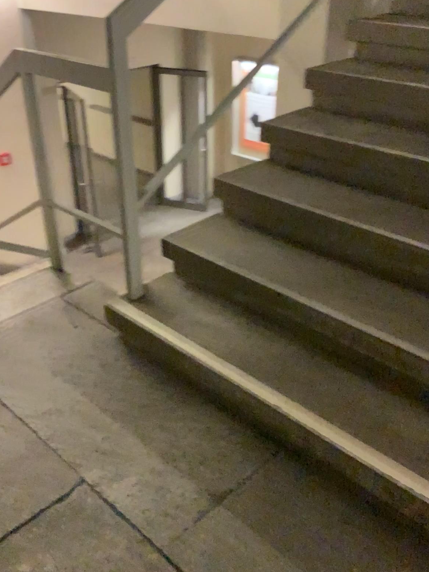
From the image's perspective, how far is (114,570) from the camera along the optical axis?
142 centimetres

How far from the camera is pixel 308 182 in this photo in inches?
91.1

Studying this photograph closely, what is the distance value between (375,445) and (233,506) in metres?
0.40

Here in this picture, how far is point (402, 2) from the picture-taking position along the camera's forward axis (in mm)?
2660

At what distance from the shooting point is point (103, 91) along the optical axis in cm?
204

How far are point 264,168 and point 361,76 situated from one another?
0.53 metres

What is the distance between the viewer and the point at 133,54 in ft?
13.0

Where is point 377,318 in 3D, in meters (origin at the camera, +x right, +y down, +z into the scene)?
(0.48, 0.10, 1.77)

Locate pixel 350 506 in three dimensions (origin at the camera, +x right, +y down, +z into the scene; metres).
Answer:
(0.35, 0.58, 1.57)

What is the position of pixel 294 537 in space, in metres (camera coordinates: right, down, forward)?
(0.20, 0.63, 1.50)

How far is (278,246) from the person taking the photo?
219 cm

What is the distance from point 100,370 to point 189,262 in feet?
1.64

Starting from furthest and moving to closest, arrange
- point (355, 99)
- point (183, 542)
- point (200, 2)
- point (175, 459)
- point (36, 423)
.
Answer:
1. point (200, 2)
2. point (355, 99)
3. point (36, 423)
4. point (175, 459)
5. point (183, 542)

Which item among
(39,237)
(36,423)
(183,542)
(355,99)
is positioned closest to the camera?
(183,542)

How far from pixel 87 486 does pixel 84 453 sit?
122mm

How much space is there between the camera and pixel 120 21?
5.54ft

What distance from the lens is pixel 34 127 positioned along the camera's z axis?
2.34 metres

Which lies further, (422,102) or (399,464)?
(422,102)

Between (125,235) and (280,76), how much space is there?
2.47m

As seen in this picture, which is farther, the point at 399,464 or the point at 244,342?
the point at 244,342

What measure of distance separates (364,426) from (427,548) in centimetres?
32

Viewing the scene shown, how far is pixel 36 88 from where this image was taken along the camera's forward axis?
7.43ft
